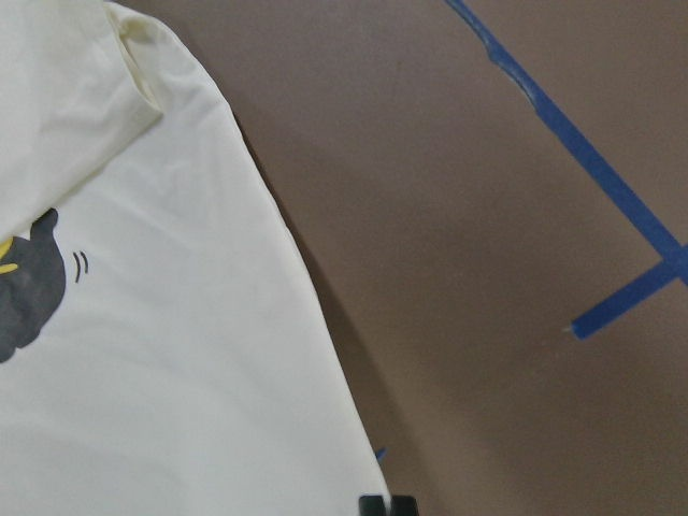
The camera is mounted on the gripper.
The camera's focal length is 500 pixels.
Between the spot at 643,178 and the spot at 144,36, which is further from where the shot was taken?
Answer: The spot at 144,36.
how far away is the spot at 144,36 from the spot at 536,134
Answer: About 27.5 cm.
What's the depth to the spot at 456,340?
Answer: About 26.6 cm.
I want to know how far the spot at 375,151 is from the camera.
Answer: About 29.2 cm.
